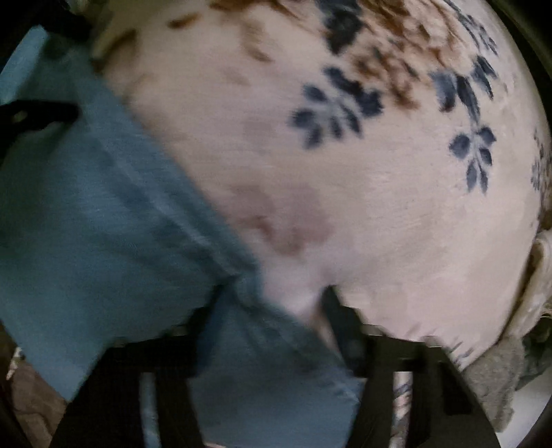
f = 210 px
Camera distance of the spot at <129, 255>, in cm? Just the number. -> 8.4
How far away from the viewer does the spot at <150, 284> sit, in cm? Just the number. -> 9.0
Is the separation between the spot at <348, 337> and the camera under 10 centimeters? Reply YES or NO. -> YES.
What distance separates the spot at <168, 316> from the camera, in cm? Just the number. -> 9.3
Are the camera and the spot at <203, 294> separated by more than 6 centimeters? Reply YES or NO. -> YES.
